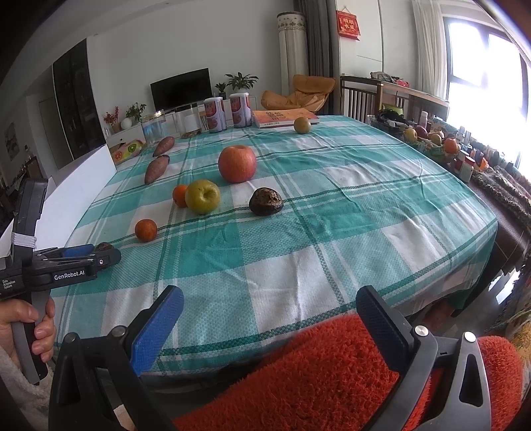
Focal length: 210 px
Is the width of the dark fruit at x=266, y=201 larger than 0.69 inches?
Answer:
Yes.
The book at x=264, y=118 needs to end up where the dark fruit at x=266, y=201 is; how far left/right, up/down and forward/back should it go by the camera's axes? Report lengths in inches.
Answer:
Right by 0.4 inches, down by 12.8 inches and back by 13.7 inches.
For the book at x=264, y=118 to reach the red apple at x=236, y=162, which depth direction relative to the camera is needed: farther or closer?
Answer:
Closer.
